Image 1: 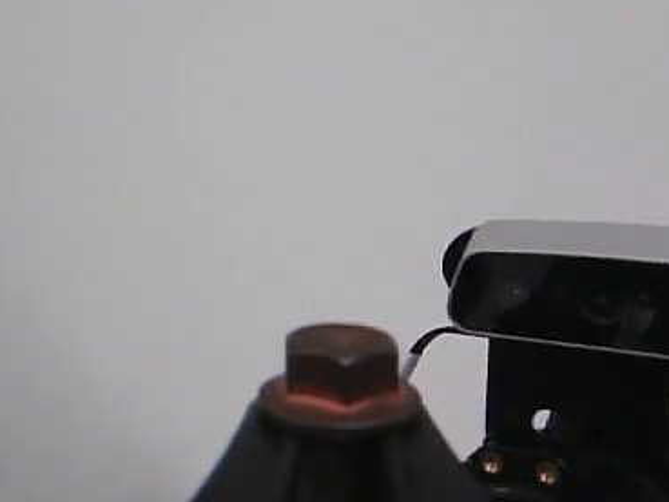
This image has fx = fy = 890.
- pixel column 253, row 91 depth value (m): 0.609
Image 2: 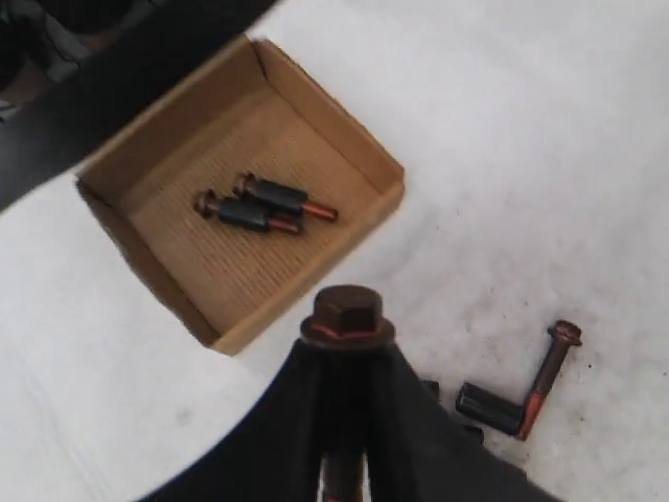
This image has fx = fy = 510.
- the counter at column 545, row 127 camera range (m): 0.367
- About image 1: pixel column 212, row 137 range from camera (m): 0.620
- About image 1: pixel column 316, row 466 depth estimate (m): 0.102
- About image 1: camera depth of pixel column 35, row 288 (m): 0.669
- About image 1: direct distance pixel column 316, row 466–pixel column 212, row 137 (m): 0.535
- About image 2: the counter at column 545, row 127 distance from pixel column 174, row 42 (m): 0.292
